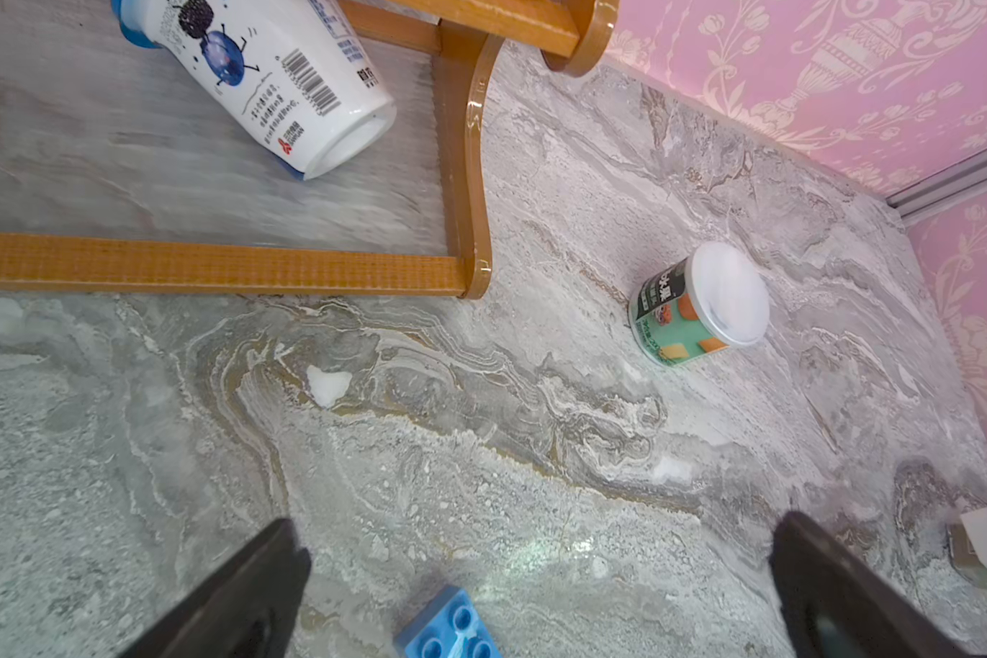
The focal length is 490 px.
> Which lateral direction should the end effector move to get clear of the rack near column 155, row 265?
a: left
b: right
b
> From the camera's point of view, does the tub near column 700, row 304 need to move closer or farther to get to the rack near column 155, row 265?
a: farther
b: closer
b
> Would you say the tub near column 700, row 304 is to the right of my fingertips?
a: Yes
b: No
a
